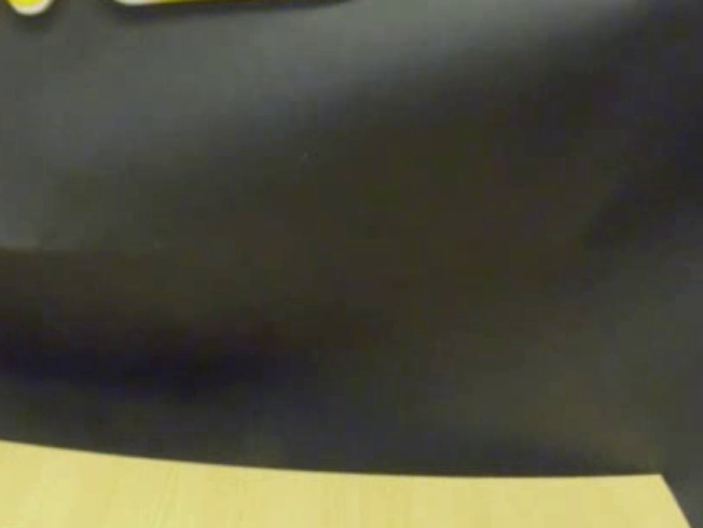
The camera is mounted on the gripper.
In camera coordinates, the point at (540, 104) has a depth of twenty-nine centimetres.
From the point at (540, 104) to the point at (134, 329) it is thirty-one centimetres.
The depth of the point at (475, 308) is thirty-six centimetres.
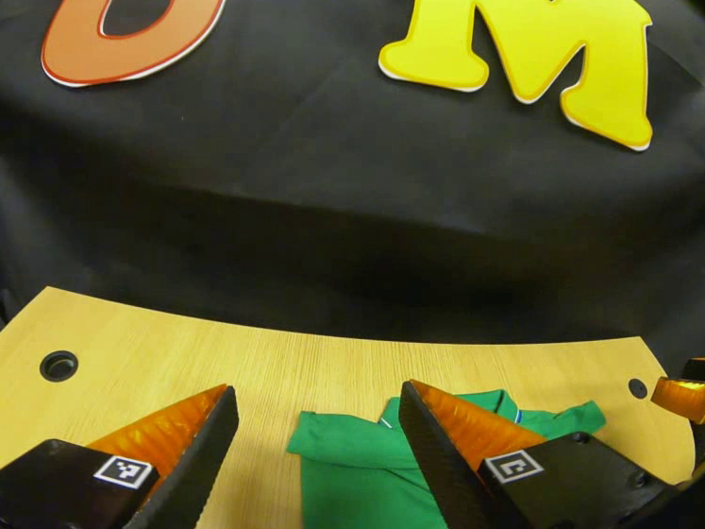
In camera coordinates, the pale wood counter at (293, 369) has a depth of thirty centimetres.
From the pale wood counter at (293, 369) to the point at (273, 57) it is thirty-seven centimetres.
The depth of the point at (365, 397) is twenty-nine centimetres.
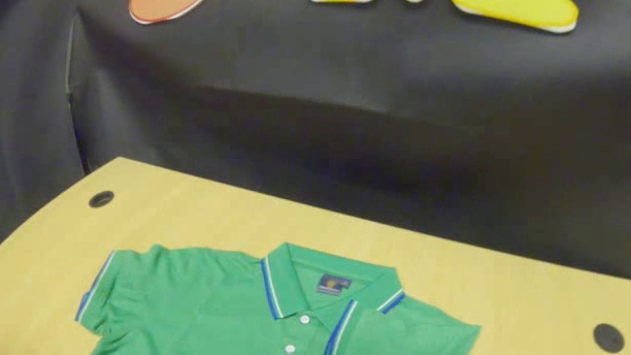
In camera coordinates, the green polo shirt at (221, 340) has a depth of twenty-nine centimetres.
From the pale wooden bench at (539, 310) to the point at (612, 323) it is thirteen centimetres.
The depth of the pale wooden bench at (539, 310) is thirty-one centimetres.
